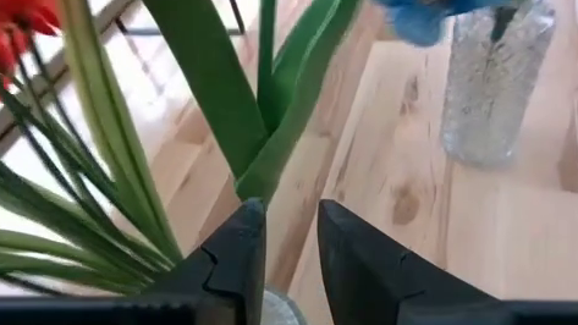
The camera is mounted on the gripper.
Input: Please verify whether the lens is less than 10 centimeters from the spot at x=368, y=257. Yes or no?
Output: Yes
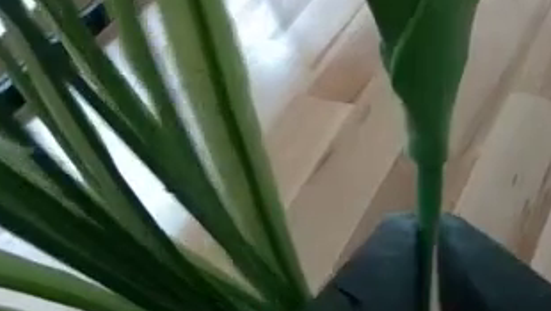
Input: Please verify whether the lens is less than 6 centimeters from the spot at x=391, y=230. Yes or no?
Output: No
